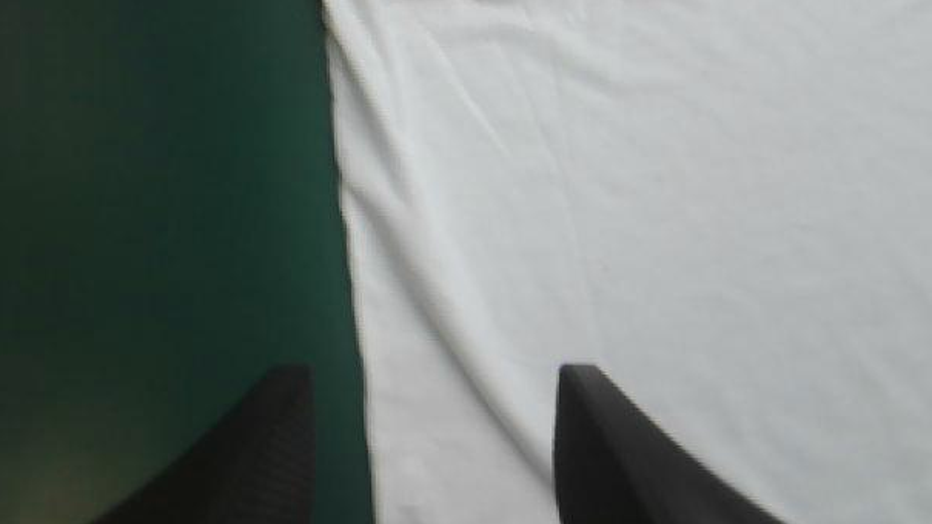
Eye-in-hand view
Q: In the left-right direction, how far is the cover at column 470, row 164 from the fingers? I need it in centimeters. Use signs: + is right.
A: 1.9
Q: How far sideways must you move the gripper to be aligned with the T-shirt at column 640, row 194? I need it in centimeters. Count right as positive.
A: 10.3
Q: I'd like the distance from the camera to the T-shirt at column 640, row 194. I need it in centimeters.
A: 37.7
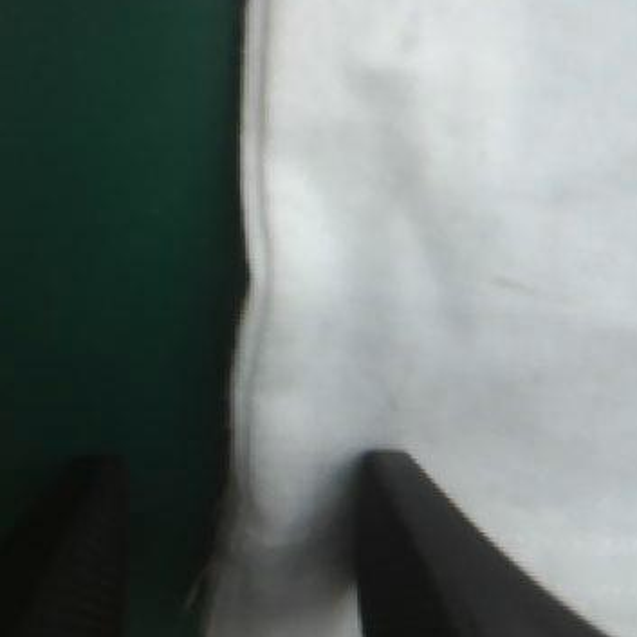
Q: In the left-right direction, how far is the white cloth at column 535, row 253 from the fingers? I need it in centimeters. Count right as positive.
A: 3.5
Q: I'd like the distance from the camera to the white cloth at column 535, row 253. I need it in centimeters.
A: 10.9
